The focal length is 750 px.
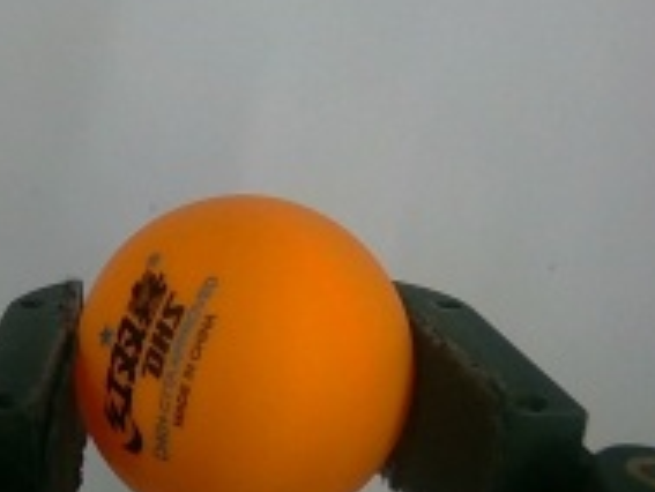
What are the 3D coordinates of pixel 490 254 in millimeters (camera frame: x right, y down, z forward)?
(49, 3, 253)

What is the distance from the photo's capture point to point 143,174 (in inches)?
10.03

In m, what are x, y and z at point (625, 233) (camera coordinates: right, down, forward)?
(0.089, -0.003, 0.255)

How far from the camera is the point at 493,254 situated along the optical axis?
0.253m

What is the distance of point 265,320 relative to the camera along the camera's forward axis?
7.0 cm

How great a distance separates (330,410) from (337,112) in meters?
0.197

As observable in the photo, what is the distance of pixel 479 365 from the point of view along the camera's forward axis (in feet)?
0.264

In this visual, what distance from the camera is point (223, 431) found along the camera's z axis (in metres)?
0.068

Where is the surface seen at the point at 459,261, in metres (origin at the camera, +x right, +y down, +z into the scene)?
(0.040, 0.005, 0.253)

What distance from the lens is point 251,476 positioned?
7.0 cm

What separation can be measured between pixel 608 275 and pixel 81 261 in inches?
6.62

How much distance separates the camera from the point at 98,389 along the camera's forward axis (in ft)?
0.237

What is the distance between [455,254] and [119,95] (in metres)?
0.125

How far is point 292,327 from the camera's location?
0.232ft

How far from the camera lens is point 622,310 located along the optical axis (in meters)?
0.251

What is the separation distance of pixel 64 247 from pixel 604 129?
17.9cm

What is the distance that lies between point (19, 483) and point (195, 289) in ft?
0.082

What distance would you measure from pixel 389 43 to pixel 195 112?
0.068m

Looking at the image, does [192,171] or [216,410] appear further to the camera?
[192,171]

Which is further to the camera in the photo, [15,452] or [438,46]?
[438,46]

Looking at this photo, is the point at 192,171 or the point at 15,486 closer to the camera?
the point at 15,486
